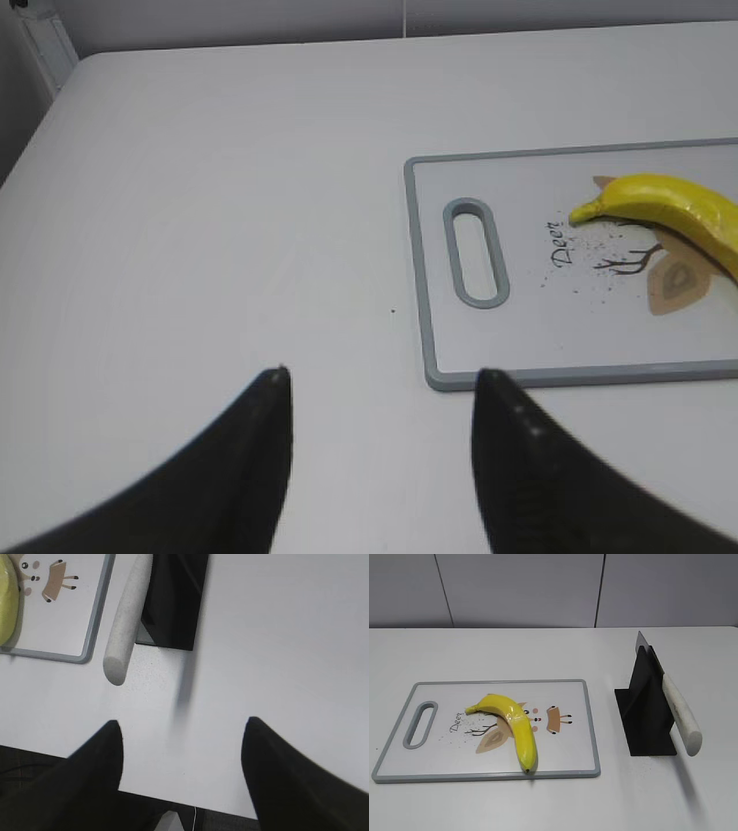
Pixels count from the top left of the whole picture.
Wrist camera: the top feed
Input: how much further does the gripper need to advance to be level with the cutting board at <542, 371>
[A] 221 mm [B] 146 mm [C] 334 mm [D] 97 mm
Output: A
Input: In which lateral direction, left or right, does the cutting board at <542, 371> sit relative to the gripper?
[A] left [B] right
Output: B
